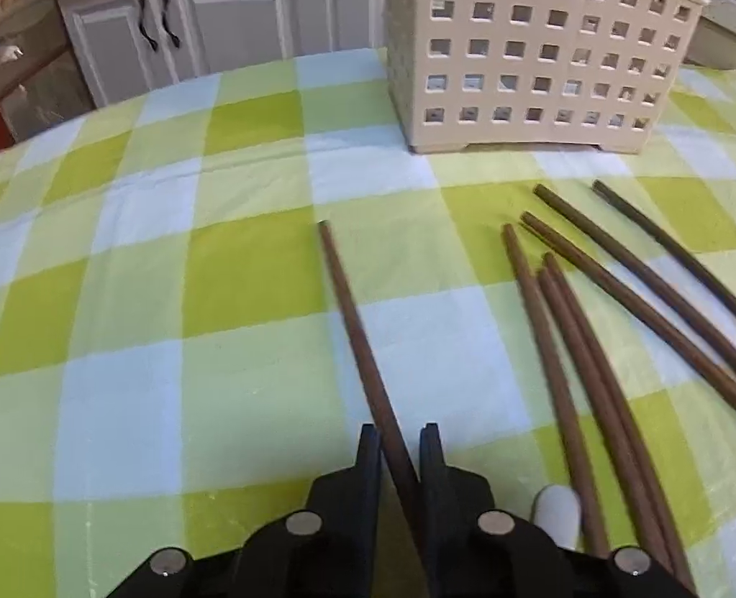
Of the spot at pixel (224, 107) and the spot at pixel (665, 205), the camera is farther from the spot at pixel (224, 107).
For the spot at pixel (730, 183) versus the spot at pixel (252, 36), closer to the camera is the spot at pixel (730, 183).
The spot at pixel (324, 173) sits 20.5 cm from the camera.
